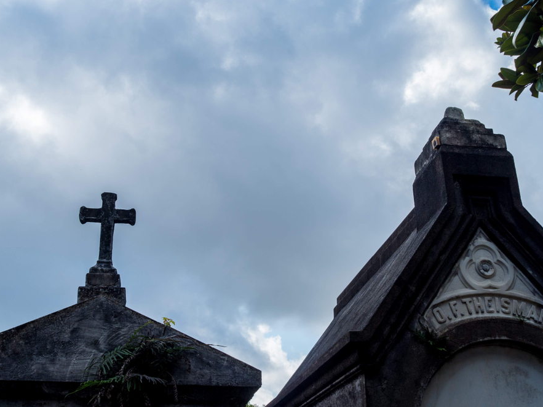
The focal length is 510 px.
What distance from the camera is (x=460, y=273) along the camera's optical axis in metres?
4.92

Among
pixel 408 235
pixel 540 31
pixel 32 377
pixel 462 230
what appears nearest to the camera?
pixel 540 31

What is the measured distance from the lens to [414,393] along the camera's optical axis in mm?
4361

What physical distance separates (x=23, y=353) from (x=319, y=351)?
12.2 feet

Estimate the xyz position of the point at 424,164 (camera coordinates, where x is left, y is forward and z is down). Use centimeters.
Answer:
(-177, 590, -45)

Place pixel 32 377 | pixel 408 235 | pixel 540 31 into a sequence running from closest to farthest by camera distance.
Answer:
1. pixel 540 31
2. pixel 32 377
3. pixel 408 235

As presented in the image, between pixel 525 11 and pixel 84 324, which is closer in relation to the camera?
pixel 525 11

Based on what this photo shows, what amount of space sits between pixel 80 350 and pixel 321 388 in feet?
8.16

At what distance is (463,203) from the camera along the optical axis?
17.2 ft

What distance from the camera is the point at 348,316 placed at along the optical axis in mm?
6581

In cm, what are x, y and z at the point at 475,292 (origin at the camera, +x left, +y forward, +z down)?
(-193, 483, 84)

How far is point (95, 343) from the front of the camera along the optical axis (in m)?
4.11

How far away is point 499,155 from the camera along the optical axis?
553 centimetres

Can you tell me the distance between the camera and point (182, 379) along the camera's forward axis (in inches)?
161

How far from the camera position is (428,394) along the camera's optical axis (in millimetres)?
4430

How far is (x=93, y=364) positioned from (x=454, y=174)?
389 cm

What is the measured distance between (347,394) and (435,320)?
104 cm

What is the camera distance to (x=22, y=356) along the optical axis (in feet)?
13.0

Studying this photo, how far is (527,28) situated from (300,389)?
4619 mm

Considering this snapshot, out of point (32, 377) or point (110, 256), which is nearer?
point (32, 377)

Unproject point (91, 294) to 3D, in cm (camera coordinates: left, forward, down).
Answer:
(180, 514, 91)

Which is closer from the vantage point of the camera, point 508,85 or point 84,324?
point 508,85

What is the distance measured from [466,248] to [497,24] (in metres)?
2.75
